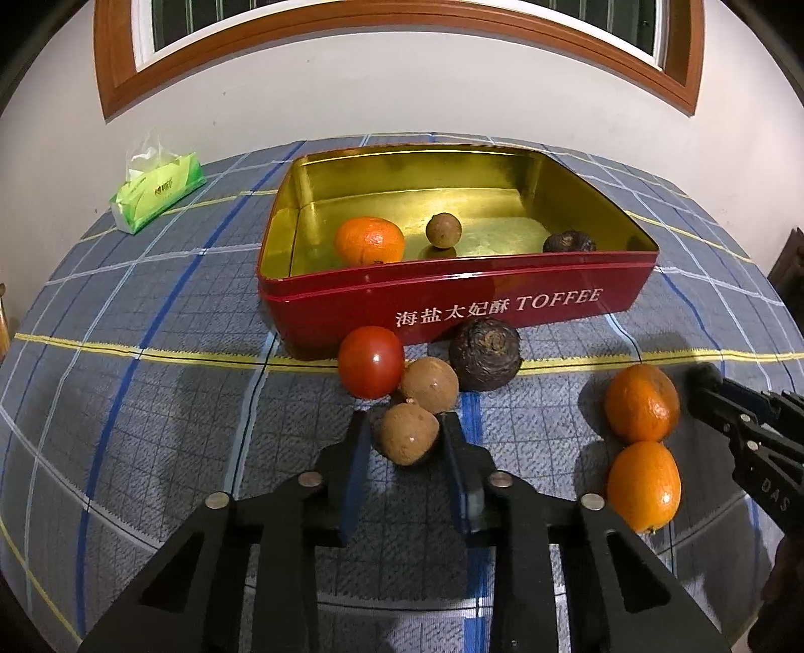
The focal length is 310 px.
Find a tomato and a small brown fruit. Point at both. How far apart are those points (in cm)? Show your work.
Tomato: at (370, 354), depth: about 12.3 cm
Small brown fruit: at (428, 379), depth: about 12.1 cm
Offset across the image: about 2.5 cm
Depth offset = 12.3 - 12.1 = 0.2 cm
Total distance = sqrt(offset across the image^2 + depth offset^2) = sqrt(2.5^2 + 0.2^2) = 2.5 cm
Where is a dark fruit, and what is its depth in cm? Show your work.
Location: (484, 352)
Edge pixels: (482, 318), (487, 390)
Apparent size = sqrt((487 - 482)^2 + (390 - 318)^2) = 72 px
Real size: about 3.2 cm
Depth = focal length * real size / apparent size = 310 * 3.2 / 72 = 13.8 cm
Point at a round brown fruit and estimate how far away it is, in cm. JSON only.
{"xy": [445, 230], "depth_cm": 19.5}
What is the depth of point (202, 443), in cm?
12.0
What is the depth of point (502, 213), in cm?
25.0
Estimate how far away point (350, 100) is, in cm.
47.2
